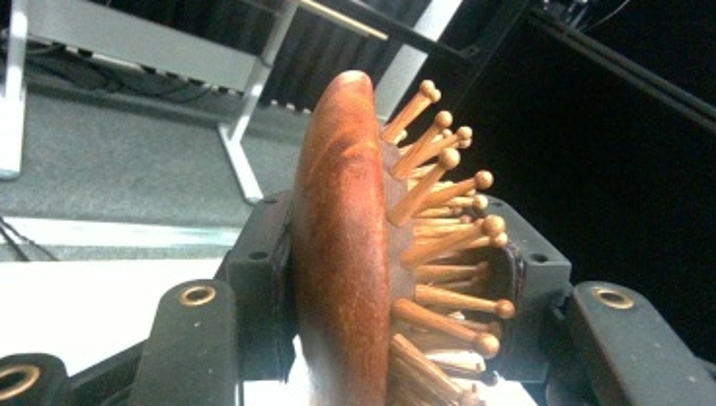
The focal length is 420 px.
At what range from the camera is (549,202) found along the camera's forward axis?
1167 mm

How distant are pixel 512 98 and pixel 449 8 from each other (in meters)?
1.058

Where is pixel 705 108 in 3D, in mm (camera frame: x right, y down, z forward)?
(743, -203, 938)

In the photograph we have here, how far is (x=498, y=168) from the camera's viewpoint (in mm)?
1288

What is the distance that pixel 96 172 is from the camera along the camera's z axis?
1.295m

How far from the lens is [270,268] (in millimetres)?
78

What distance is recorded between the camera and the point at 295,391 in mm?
327

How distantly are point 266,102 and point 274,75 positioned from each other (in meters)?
0.163

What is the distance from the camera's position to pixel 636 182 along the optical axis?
1.023m

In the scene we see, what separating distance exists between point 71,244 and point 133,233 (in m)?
0.164

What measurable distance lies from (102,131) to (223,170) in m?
0.435

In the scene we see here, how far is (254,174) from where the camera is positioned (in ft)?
5.643

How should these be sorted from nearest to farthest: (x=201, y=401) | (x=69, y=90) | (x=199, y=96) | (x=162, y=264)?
(x=201, y=401) → (x=162, y=264) → (x=69, y=90) → (x=199, y=96)

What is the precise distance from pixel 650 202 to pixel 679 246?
0.115 meters

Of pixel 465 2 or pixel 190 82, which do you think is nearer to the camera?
pixel 465 2

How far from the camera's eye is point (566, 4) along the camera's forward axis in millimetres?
1194

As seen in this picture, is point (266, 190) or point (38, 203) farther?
point (266, 190)

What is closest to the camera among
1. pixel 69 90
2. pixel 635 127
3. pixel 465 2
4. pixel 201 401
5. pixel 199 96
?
pixel 201 401

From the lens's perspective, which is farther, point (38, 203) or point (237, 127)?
point (237, 127)

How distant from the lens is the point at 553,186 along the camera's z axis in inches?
45.84

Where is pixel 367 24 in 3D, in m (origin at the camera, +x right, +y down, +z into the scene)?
(0.023, -0.439, 1.050)

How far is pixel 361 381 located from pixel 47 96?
1.803 meters

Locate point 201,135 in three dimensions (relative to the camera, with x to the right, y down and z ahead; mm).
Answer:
(-655, -282, 1752)
